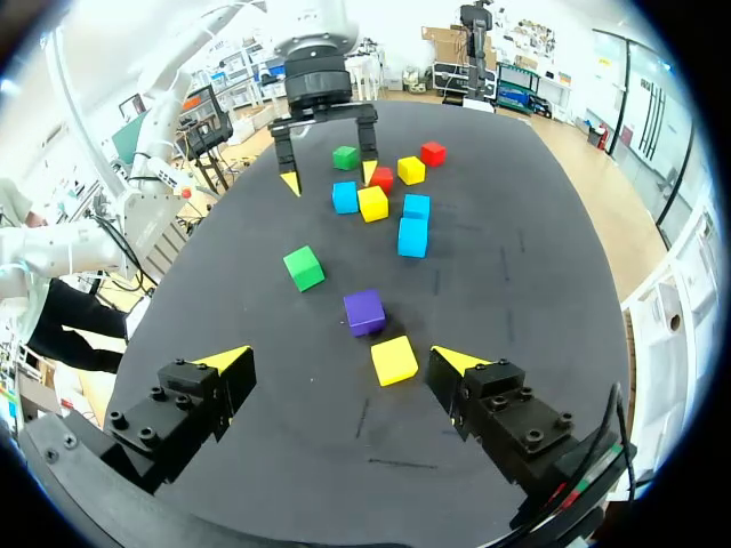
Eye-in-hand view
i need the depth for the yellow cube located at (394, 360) approx. 17.1cm
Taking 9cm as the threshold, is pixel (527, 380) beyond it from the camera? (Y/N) Y
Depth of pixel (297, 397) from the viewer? approx. 18.8cm
